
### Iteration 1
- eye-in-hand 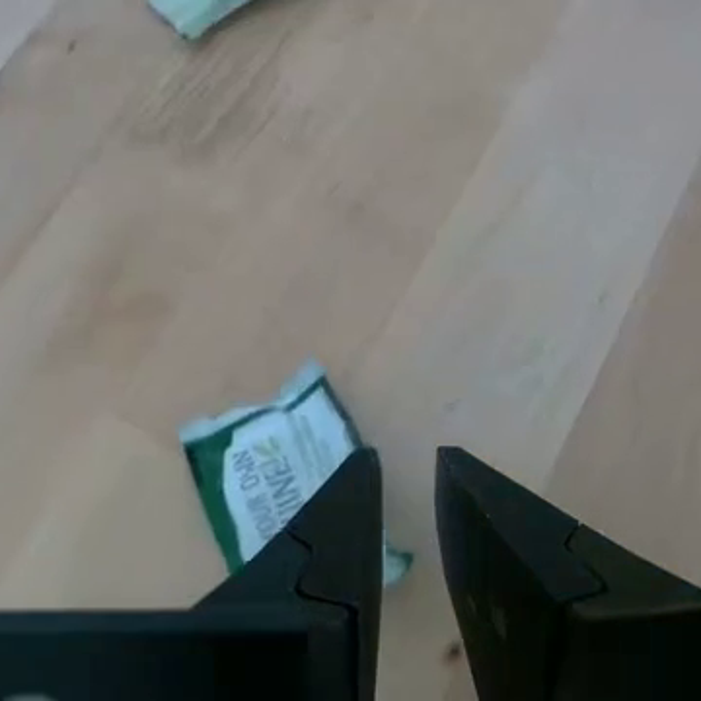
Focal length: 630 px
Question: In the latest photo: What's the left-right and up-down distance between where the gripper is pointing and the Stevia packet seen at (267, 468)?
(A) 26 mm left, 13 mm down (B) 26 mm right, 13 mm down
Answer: (A) 26 mm left, 13 mm down


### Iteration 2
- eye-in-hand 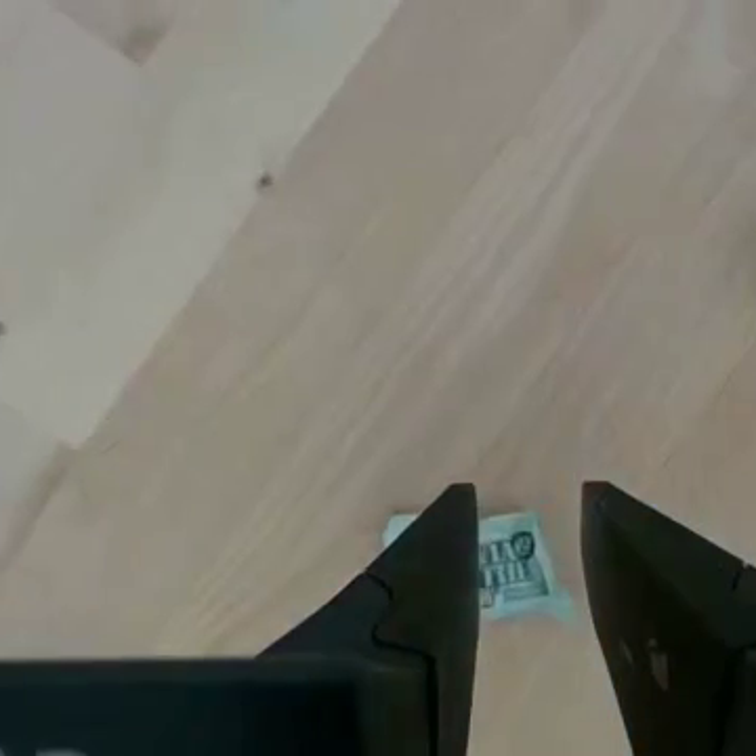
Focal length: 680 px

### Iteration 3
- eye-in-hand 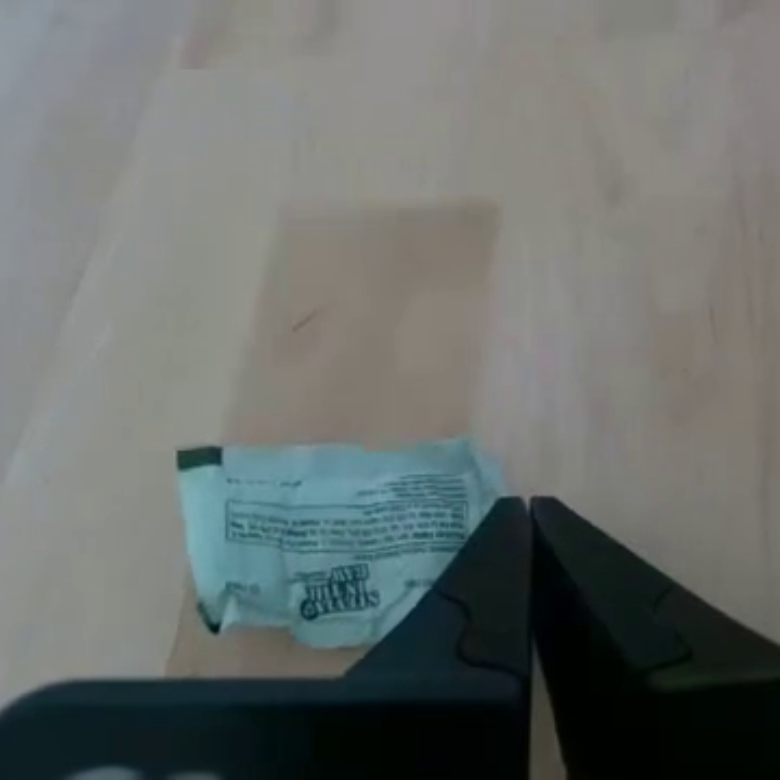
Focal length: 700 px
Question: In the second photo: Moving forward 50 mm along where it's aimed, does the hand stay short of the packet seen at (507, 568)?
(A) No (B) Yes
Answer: (B) Yes

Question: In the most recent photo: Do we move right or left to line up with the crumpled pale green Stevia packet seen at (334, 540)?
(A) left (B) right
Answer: (A) left

